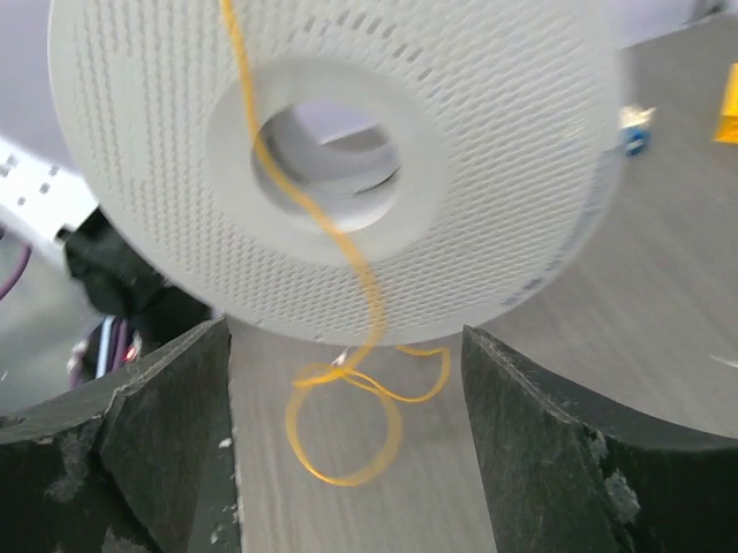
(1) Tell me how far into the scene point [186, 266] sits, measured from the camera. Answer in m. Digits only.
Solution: 0.220
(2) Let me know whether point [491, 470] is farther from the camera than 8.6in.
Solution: No.
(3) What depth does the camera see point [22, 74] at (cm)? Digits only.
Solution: 56.6
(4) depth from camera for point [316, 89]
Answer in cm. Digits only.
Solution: 16.1
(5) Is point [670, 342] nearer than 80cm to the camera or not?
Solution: Yes.
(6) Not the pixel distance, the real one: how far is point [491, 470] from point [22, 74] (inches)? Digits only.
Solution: 27.0
